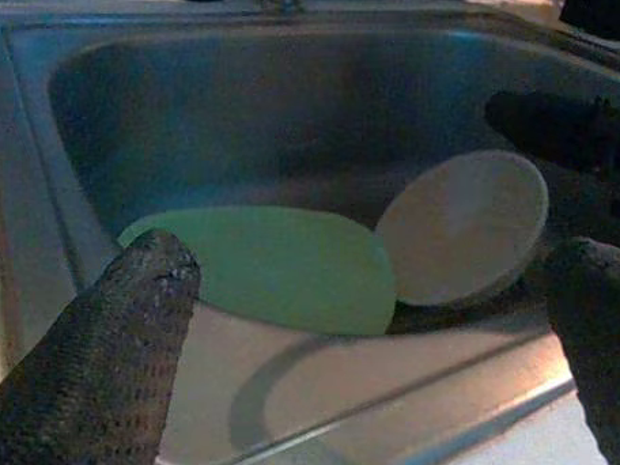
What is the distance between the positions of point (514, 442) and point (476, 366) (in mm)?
25

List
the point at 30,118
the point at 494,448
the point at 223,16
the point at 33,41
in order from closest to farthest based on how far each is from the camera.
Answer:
the point at 494,448 < the point at 30,118 < the point at 33,41 < the point at 223,16

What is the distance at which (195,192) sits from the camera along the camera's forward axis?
1.594 feet

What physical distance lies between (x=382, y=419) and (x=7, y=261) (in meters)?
0.138

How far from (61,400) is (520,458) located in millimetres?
135

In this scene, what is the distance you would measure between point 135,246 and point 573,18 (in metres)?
0.632

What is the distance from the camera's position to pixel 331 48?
48.8 cm

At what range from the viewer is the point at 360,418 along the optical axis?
0.154 m

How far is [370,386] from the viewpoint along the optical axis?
16.3 cm

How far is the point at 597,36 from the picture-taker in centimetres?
57.2

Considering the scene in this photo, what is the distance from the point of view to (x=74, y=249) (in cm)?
20.8

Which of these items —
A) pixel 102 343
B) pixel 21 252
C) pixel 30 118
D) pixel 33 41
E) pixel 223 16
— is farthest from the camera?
pixel 223 16

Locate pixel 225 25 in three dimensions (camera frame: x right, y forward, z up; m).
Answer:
(-0.068, 0.443, 0.166)

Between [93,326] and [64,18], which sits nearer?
[93,326]

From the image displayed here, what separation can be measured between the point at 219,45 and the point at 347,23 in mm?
123

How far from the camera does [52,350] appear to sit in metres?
0.068

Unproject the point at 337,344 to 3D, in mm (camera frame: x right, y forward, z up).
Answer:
(9, 176, -36)

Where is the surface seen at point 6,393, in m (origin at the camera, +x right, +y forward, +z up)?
(-0.034, 0.063, -0.018)

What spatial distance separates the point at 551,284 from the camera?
0.325ft

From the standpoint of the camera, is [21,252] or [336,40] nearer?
[21,252]

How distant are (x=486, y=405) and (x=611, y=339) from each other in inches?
3.50

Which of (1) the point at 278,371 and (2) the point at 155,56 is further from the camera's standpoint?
(2) the point at 155,56

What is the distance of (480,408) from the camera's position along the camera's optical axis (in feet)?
0.527
